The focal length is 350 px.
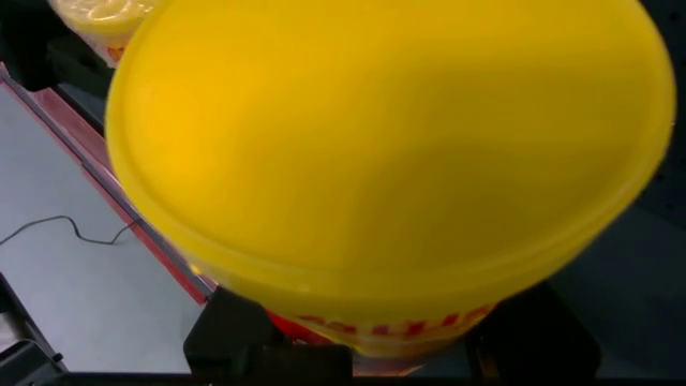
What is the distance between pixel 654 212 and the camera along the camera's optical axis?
338 mm

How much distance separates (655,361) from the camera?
0.26 metres

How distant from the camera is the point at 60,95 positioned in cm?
43.8

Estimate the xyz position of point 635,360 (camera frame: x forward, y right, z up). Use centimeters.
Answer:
(25.6, 21.5, -12.2)

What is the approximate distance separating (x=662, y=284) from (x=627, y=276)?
2.8 centimetres

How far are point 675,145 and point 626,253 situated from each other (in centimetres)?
10.1

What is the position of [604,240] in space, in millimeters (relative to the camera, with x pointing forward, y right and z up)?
(316, 239, -43)

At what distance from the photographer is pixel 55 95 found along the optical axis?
0.44 metres

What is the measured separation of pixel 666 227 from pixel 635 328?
0.400 ft

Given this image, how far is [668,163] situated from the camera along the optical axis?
30.9 cm

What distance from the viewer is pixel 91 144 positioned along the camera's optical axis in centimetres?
40.4

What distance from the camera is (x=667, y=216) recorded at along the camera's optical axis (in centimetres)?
33.5

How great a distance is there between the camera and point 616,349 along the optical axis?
0.854 ft

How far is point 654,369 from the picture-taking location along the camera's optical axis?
25.2cm

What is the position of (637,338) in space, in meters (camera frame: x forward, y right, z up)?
(0.265, 0.225, -0.110)
